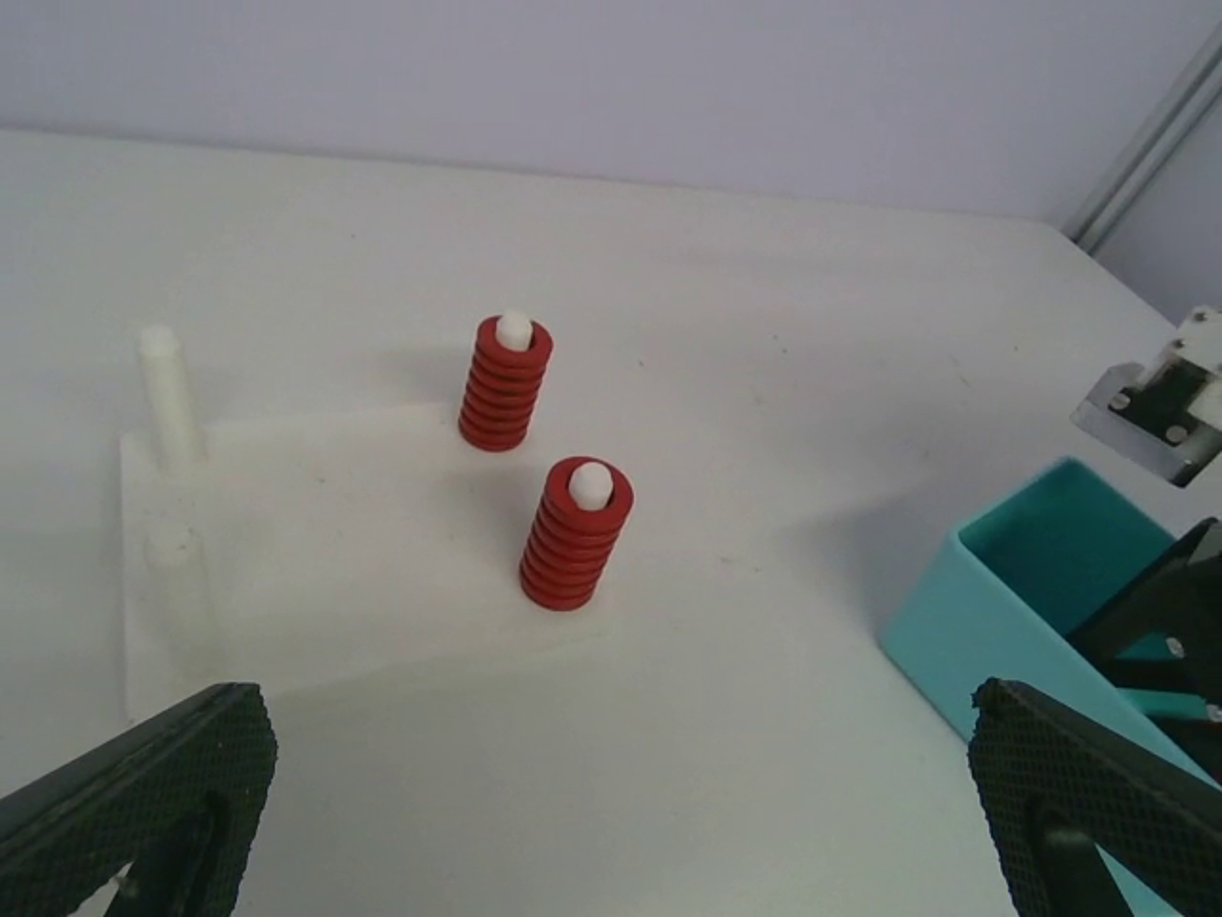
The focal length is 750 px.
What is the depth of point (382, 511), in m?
0.282
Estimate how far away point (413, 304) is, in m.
0.389
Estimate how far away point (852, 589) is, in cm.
33.4
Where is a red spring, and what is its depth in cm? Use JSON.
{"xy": [569, 543], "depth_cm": 24.6}
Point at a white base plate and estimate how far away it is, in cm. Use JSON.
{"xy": [363, 535], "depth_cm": 27.2}
